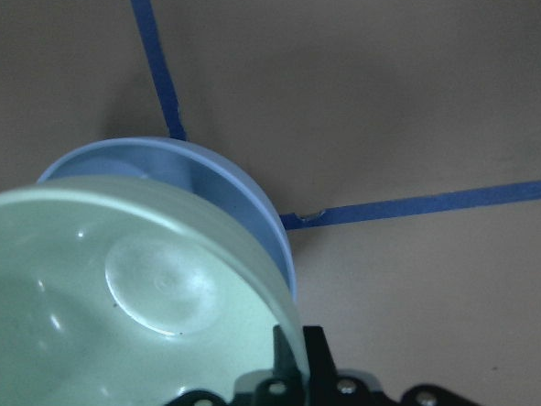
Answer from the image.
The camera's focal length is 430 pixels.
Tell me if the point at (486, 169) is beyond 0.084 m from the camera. yes
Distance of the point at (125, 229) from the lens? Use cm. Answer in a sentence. In camera coordinates, the point at (125, 229) has a depth of 17.2 cm.
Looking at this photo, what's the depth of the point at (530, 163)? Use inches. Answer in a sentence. In camera coordinates, the point at (530, 163) has a depth of 8.0 in.
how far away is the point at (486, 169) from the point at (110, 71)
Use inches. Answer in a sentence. The point at (486, 169) lies at a distance from the point at (110, 71) of about 7.8 in.
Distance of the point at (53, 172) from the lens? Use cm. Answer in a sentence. The point at (53, 172) appears at a camera distance of 24.0 cm.
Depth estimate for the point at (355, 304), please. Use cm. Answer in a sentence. The range from the camera to the point at (355, 304) is 24.9 cm.
